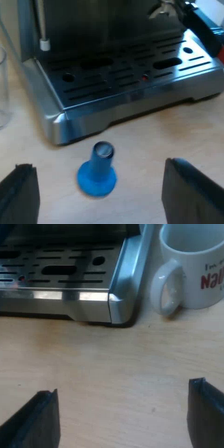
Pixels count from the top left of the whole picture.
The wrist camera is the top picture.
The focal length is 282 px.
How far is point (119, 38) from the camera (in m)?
0.474
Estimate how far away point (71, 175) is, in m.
0.365
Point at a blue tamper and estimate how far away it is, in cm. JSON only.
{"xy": [97, 170], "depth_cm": 32.3}
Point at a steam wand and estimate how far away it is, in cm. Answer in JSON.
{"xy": [42, 28], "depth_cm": 37.9}
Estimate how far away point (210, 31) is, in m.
0.336
